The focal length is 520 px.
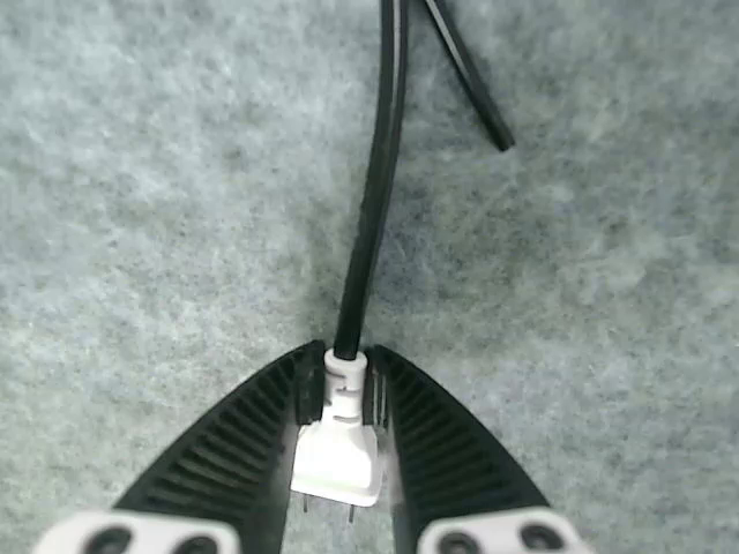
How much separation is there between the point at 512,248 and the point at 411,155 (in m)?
0.03

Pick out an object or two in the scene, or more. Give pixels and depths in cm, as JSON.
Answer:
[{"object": "small white two-prong plastic plug", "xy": [337, 461], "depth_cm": 12.8}]

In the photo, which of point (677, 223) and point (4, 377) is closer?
point (677, 223)

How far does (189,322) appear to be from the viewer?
11.9 centimetres

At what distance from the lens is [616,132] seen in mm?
98

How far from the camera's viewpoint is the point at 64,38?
0.09m

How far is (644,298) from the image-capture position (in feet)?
0.37

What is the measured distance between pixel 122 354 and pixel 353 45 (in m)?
0.09

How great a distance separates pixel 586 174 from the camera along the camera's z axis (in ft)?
0.33

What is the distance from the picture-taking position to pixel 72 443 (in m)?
0.14

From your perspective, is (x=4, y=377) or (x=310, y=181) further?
(x=4, y=377)

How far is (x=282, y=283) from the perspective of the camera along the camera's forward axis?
4.49 inches

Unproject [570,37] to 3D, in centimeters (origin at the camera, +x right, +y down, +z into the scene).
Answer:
(3.3, -4.2, 9.1)

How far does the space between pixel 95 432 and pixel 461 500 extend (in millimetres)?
101

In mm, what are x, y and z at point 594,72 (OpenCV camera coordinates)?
(38, -37, 93)

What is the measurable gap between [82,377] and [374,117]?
0.10m

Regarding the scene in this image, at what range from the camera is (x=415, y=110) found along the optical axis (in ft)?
0.32

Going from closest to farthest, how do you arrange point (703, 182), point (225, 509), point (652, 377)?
1. point (225, 509)
2. point (703, 182)
3. point (652, 377)
